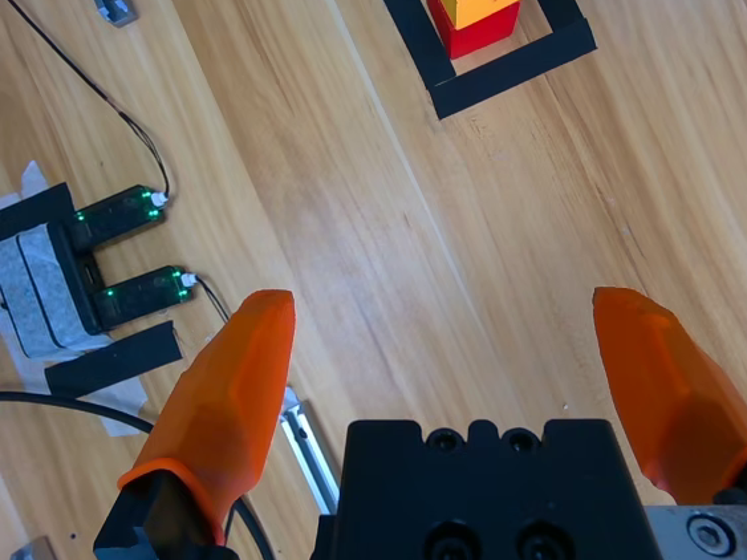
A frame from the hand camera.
Input: Hey, how wide's the black tape rectangle at (149,349)? Use cm.
Output: A gripper closing on the black tape rectangle at (149,349) needs an opening of about 2.3 cm.
